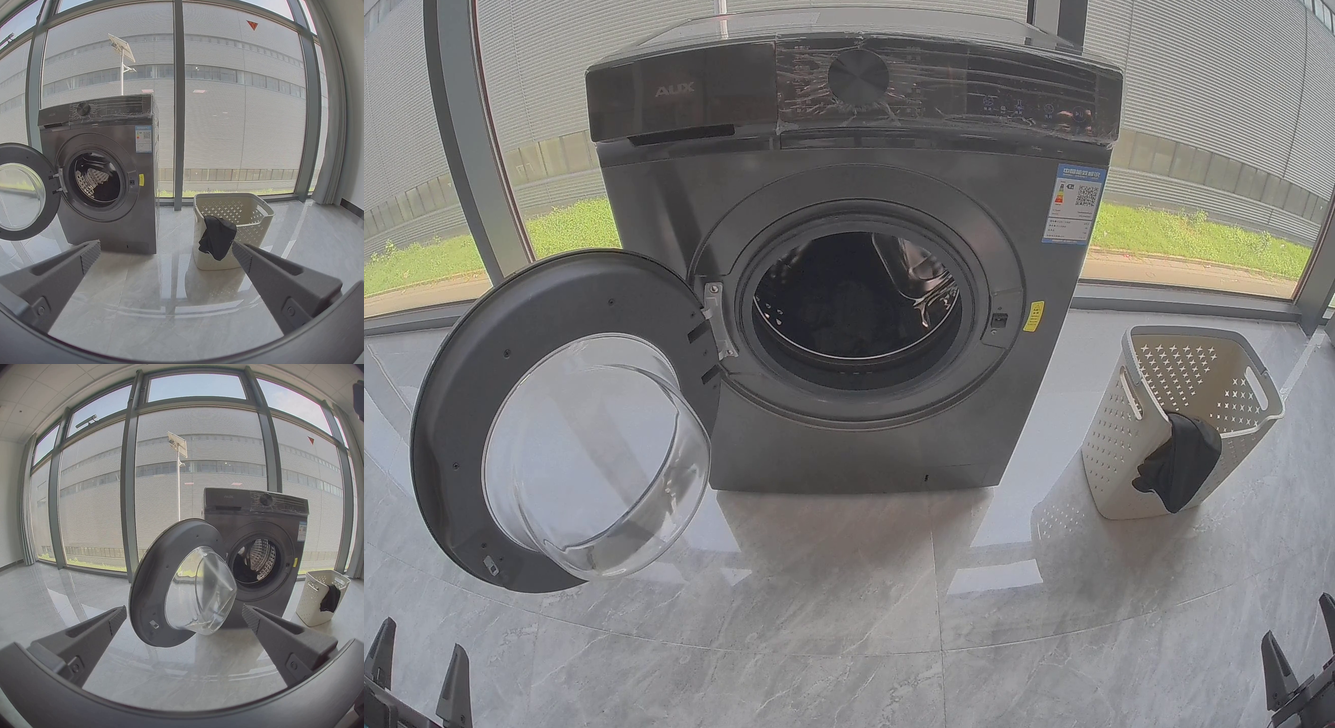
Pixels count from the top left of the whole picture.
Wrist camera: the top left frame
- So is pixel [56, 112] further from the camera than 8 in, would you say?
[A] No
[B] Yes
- [B]
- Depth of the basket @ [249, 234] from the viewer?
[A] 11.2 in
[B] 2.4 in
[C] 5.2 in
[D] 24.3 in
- [D]
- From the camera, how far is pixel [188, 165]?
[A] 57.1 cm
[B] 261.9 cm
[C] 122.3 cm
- [C]
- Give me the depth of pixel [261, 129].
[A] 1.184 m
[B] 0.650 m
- [A]
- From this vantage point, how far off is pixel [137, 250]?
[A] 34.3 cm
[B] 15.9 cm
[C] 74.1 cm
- [C]
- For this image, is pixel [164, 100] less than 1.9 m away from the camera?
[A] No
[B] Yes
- [B]
